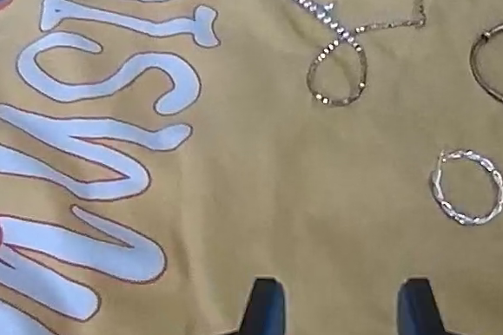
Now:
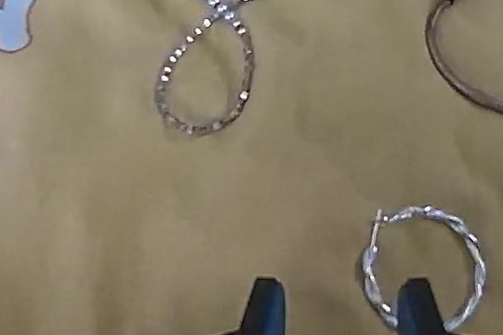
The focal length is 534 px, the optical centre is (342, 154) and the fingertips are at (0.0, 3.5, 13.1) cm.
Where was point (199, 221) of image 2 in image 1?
[338, 152]
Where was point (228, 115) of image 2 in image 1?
[352, 96]
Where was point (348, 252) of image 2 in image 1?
[424, 175]
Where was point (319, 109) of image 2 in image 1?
[406, 97]
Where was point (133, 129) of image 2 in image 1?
[295, 99]
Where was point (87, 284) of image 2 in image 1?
[274, 183]
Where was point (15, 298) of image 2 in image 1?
[227, 187]
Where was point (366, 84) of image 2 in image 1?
[433, 85]
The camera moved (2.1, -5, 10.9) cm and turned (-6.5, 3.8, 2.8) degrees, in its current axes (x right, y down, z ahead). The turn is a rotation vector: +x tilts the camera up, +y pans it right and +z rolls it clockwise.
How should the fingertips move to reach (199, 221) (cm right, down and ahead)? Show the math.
Same point in image 1: (338, 152)
Lens distortion: small
With the camera's turn undone = (338, 152) rotated by (6.5, -3.8, -2.8) degrees = (301, 92)
Shift in y = 92 - 221 = -129 px
Pixels from centre = 92 - 154 = -62 px
Depth = (focal length × move down - pixels from centre × move ahead) / shift = (534 × (-5) - (-62) × 10.9) / (-129) = (-2670 - (-675.8)) / (-129) = -1994.2 / (-129) = 15.5 cm
Right of the camera = (x - centre x) × depth / focal length = (199 - 342) × 15.5 / 534 = -4.2 cm
Down from the camera = (y - centre y) × depth / focal length = (221 - 154) × 15.5 / 534 = 1.9 cm
From the fingertips = (right, down, depth) - fingertips = (-4.2, 1.9, 15.5) - (0.0, 3.5, 13.1) = (-4.2, -1.6, 2.4) cm
Between the fingers? no
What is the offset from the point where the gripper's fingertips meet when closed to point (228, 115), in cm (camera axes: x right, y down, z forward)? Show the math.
Same point in image 1: (352, 96)
Lens distortion: small
With the camera's turn undone = (352, 96) rotated by (6.5, -3.8, -2.8) degrees = (312, 34)
Shift in x = 312 - 228 = 84 px
Pixels from centre = 312 - 342 = -30 px
Depth = (focal length × move right - pixels from centre × move ahead) / shift = (534 × 2.1 - (-30) × 10.9) / 84 = (1121.4 - (-327)) / 84 = 1448.4 / 84 = 17.2 cm
Right of the camera = (x - centre x) × depth / focal length = (228 - 342) × 17.2 / 534 = -3.7 cm
Down from the camera = (y - centre y) × depth / focal length = (115 - 154) × 17.2 / 534 = -1.3 cm
From the fingertips = (right, down, depth) - fingertips = (-3.7, -1.3, 17.2) - (0.0, 3.5, 13.1) = (-3.7, -4.8, 4.1) cm
Between the fingers? no
